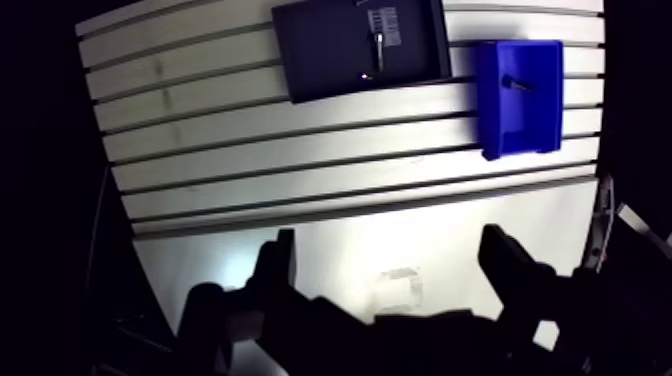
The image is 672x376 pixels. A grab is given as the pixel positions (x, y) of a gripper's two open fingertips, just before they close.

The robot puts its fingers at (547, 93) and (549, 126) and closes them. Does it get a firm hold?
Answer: No

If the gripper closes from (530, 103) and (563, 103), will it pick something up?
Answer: Yes

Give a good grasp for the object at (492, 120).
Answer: [[508, 63], [509, 100]]

